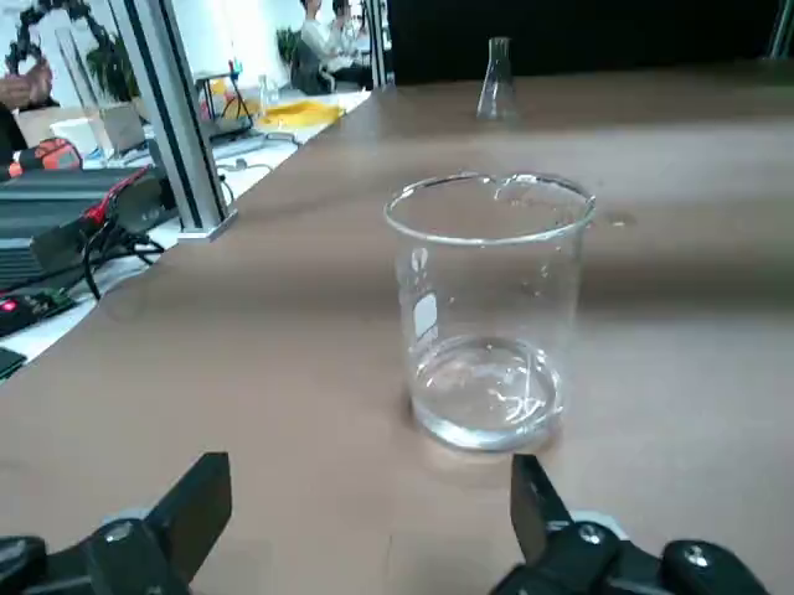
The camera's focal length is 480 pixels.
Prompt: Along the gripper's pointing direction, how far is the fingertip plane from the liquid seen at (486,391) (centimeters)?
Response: 9.6 centimeters

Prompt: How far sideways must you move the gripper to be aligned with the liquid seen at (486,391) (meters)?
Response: right: 0.052 meters

